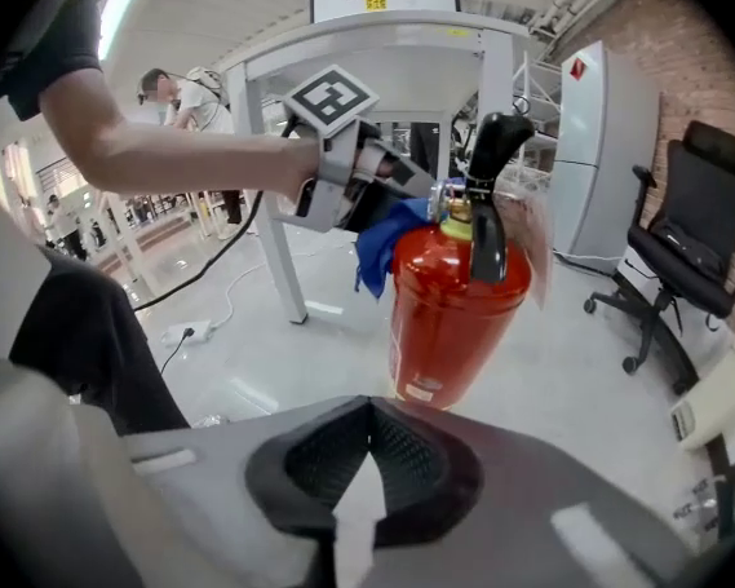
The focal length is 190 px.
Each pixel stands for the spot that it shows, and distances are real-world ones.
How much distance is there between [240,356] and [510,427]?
791 millimetres

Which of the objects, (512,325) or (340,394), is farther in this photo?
(512,325)

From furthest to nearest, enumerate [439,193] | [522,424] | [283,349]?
[283,349]
[522,424]
[439,193]

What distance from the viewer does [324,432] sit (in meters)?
0.070

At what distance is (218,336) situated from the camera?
0.619 m

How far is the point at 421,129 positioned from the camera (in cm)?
114.5

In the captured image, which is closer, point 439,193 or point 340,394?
point 439,193

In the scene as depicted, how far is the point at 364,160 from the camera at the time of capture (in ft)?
0.527

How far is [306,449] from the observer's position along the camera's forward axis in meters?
0.059

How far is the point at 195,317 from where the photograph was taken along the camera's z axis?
28.11 inches

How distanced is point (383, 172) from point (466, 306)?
5.60 inches

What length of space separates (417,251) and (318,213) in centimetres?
10.0

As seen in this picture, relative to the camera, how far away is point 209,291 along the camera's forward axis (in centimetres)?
87.4

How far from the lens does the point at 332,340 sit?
60.1cm

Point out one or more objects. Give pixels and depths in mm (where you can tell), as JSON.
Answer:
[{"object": "white table", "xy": [383, 47]}, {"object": "red fire extinguisher", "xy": [454, 306], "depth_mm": 139}, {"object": "black handle", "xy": [492, 145]}, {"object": "black office chair", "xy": [699, 217]}]

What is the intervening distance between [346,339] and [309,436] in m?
0.548

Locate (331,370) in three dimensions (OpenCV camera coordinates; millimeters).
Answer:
(-101, 211, 512)

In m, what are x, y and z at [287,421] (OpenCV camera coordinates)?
(-0.034, 0.054, 0.070)
